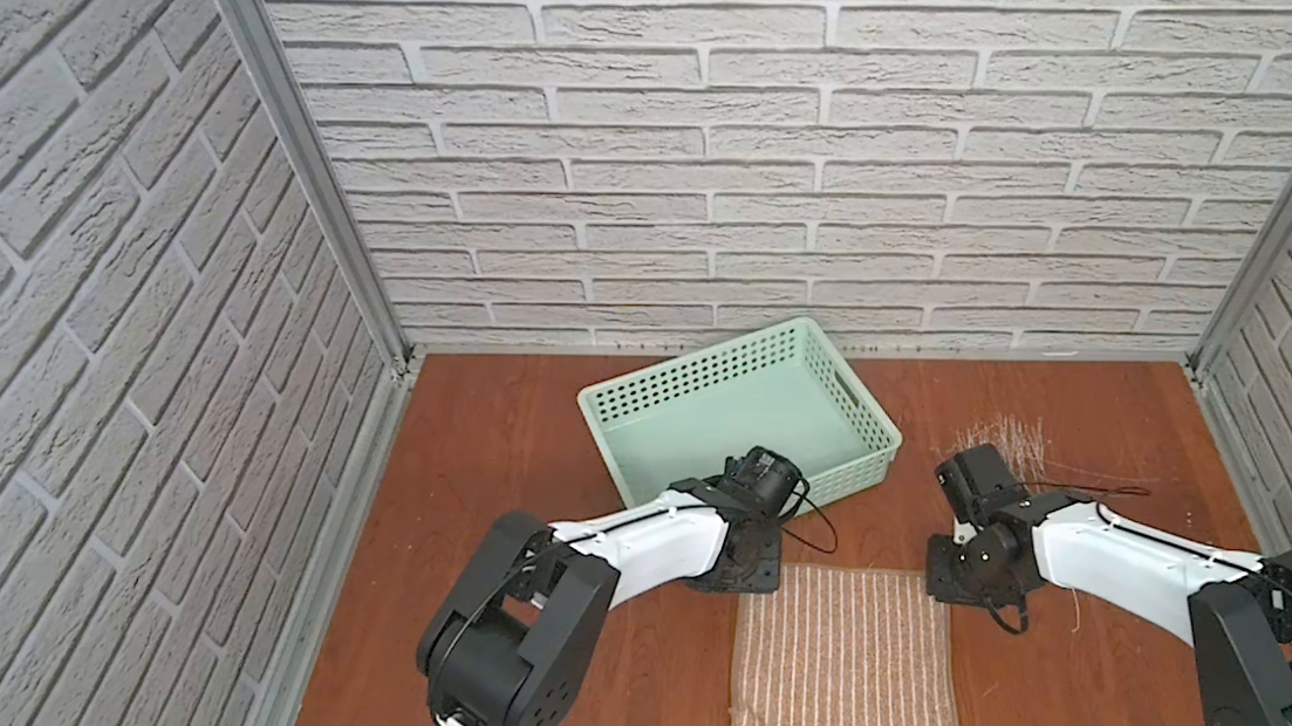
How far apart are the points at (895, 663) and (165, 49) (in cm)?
93.5
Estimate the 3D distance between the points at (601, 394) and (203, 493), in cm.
44.5
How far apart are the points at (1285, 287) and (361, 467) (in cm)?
124.6
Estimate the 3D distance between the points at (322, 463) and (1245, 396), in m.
1.239
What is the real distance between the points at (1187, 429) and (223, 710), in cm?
120.5
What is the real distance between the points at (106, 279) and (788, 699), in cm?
73.2
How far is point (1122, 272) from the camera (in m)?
1.163
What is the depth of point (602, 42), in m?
0.919
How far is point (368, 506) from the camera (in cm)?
108.2
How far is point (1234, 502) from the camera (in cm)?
108.6
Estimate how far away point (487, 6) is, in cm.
88.8
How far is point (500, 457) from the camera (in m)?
1.120
